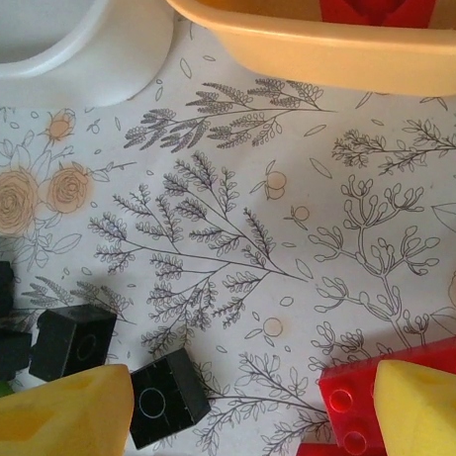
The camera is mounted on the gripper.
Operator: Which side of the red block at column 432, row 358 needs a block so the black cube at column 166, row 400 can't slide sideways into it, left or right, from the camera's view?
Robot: Left.
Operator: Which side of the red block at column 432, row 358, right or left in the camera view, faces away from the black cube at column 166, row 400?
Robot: Right.
